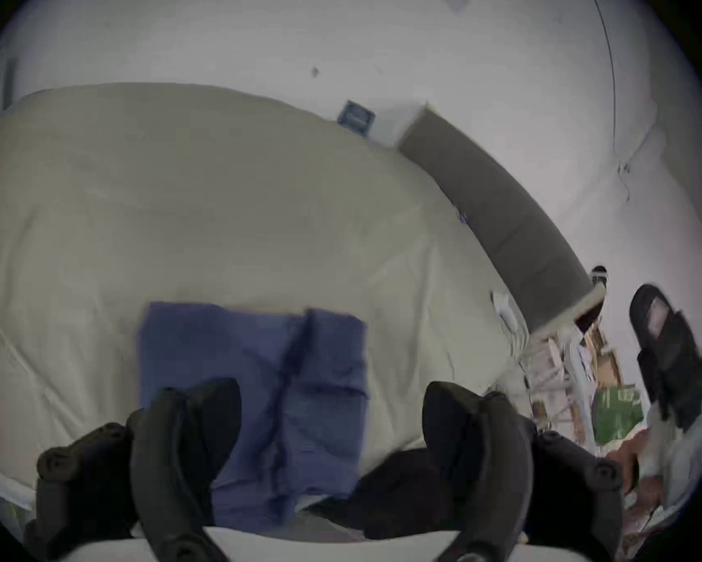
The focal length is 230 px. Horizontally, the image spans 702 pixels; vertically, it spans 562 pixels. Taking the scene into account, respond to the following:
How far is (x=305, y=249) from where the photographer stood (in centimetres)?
34.9

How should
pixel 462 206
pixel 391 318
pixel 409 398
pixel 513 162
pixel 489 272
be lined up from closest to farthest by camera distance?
pixel 409 398
pixel 391 318
pixel 489 272
pixel 462 206
pixel 513 162

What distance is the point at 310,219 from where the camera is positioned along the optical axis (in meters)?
0.395

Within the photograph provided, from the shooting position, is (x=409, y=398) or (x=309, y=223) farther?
(x=309, y=223)

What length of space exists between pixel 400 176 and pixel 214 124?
65.8 centimetres

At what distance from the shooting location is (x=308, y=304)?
0.298m

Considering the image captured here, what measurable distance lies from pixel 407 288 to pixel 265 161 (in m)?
0.388

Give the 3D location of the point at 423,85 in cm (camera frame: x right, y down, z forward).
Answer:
(41.4, -105.4, 93.9)

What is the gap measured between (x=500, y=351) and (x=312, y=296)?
501mm

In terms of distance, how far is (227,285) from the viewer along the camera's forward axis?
0.812ft

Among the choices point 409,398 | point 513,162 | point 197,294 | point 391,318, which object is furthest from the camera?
point 513,162

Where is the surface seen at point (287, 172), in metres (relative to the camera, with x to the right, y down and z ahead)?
(-0.130, -0.229, 0.444)

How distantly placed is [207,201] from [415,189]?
72.4 cm

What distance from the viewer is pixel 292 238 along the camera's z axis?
34.6cm

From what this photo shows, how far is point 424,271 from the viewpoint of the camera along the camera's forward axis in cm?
50.3

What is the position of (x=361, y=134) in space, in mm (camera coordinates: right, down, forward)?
(71, -801, 1124)

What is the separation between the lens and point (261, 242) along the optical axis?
30.8 centimetres

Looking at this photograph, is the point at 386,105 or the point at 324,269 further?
the point at 386,105

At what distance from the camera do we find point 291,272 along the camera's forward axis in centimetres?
31.1

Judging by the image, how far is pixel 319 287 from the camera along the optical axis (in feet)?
1.062

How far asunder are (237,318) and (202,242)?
0.118m

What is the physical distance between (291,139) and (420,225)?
43.6cm
